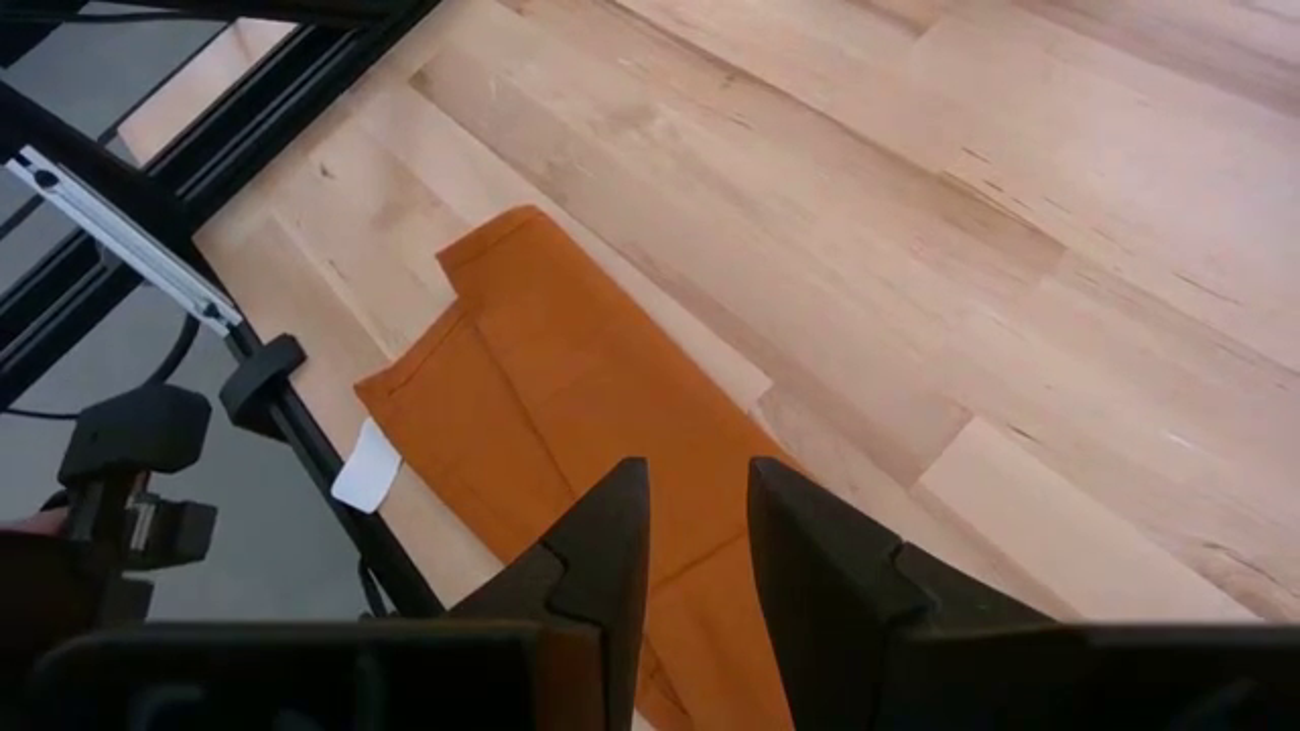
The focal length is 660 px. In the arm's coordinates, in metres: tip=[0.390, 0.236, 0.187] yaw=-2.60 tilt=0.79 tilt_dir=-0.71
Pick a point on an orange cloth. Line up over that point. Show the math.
Orange cloth: pixel (592, 407)
Going straight down, the gripper lands at: (809, 573)
Error right in the picture ≈ -0.103 m
Error up in the picture ≈ 0.085 m
Picture right, in the arm's axes = (cos(yaw), sin(yaw)) = (cos(-2.60), sin(-2.60)) = (-0.857, -0.516)
Picture up, in the arm's axes = (-sin(yaw), cos(yaw)) = (0.516, -0.857)
Move = error right × picture right + error up × picture up = -0.103 × (-0.857, -0.516) + 0.085 × (0.516, -0.857) = (0.132, -0.020) m
Target = tip + move = (0.390, 0.236) + (0.132, -0.020) = (0.522, 0.216) m
Length of the move = √(0.132² + (-0.020)²) = 0.134 m
Lined up before moving (within 0.02 m)? 0.134 ≥ 0.02, so no
